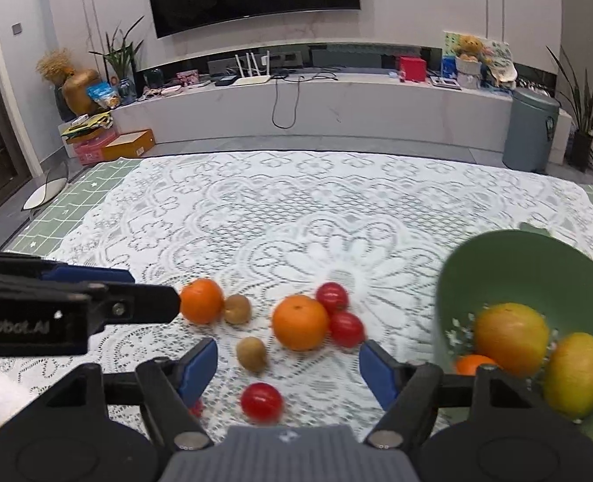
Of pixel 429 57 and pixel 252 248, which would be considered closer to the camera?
pixel 252 248

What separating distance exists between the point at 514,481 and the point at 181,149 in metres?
2.035

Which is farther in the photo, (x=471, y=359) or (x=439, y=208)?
(x=439, y=208)

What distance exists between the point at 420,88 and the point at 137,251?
1.546 metres

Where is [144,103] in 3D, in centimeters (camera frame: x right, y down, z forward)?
(-94.7, -88.7, 180.9)

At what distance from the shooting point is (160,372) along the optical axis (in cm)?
8.5

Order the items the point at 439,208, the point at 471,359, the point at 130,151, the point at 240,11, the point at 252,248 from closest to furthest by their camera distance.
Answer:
the point at 471,359 < the point at 252,248 < the point at 439,208 < the point at 240,11 < the point at 130,151

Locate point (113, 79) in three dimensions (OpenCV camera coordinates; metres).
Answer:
(-1.291, -1.188, 1.892)

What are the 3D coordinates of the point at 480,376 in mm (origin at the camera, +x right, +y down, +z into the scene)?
(53, 38, 78)

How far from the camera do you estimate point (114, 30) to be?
167.5 centimetres

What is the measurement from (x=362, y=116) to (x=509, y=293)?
1.530 m

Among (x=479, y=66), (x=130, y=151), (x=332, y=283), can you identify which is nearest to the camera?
(x=332, y=283)

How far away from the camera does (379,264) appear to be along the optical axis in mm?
345

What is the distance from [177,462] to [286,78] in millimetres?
1857

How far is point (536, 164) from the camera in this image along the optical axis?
4.163 feet

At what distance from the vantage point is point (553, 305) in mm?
241

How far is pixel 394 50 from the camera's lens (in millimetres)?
1603

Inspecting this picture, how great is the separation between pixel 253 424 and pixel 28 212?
4.966ft

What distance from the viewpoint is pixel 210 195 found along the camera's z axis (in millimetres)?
497

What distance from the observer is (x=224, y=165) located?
0.580 m

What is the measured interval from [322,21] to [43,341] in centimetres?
194.7

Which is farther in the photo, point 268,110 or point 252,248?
point 268,110

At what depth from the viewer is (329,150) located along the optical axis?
63.33 inches
